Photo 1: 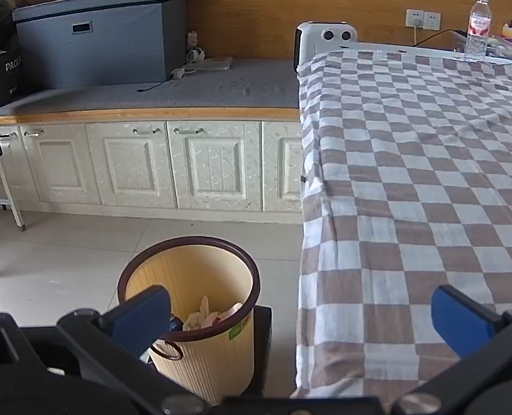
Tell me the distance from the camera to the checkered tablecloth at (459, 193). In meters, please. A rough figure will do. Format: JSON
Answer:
{"result_m": 0.4}
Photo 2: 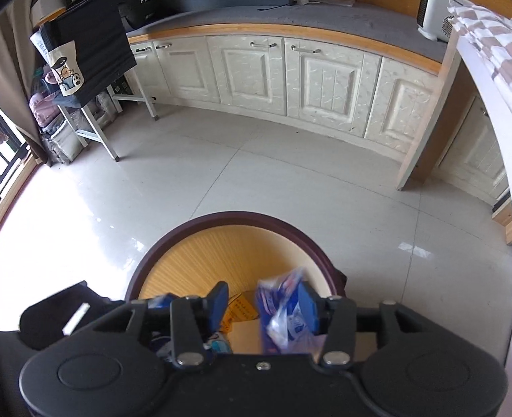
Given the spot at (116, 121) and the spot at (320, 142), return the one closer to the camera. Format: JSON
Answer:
{"result": "spot at (320, 142)"}
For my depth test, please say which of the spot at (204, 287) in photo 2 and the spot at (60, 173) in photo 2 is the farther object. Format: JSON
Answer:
{"result": "spot at (60, 173) in photo 2"}
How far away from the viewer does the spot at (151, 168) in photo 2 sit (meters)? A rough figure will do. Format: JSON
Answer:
{"result_m": 1.1}
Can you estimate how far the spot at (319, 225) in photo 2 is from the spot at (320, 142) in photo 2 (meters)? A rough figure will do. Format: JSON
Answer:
{"result_m": 0.4}
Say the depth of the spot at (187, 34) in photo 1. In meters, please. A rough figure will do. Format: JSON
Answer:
{"result_m": 1.7}
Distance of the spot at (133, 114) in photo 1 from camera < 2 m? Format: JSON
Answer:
{"result": true}
